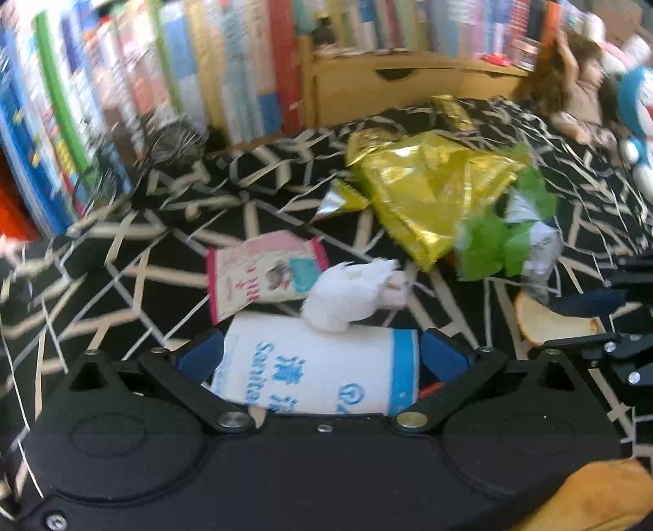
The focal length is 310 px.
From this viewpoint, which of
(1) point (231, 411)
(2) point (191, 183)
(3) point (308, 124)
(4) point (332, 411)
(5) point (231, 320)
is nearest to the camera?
(1) point (231, 411)

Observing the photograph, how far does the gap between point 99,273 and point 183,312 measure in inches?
4.37

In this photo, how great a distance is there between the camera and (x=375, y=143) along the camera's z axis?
28.8cm

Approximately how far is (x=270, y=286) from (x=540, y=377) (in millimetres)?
158

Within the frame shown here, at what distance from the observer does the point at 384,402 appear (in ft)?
0.48

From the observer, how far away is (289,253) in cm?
21.0

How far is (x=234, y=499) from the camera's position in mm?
38

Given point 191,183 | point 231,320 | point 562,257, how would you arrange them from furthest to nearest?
1. point 191,183
2. point 562,257
3. point 231,320

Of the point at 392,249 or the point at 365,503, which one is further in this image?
the point at 392,249

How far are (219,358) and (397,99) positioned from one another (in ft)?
1.27

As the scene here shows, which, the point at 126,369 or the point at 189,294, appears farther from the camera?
the point at 189,294

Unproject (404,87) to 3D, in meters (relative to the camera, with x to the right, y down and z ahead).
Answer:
(0.109, -0.233, 0.360)

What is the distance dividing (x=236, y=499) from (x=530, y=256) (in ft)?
0.66

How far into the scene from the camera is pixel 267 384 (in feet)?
0.52

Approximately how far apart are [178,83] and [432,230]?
31.7 cm

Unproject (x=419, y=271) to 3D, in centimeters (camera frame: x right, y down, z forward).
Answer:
(7.0, 0.9, 21.6)

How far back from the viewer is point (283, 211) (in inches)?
10.36

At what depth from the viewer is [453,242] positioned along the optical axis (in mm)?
202

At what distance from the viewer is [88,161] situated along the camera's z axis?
0.823ft

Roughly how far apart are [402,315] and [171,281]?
172 millimetres

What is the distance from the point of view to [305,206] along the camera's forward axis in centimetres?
26.5

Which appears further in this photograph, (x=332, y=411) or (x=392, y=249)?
(x=392, y=249)

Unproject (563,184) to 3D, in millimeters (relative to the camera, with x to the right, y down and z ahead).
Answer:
(311, -97, 298)
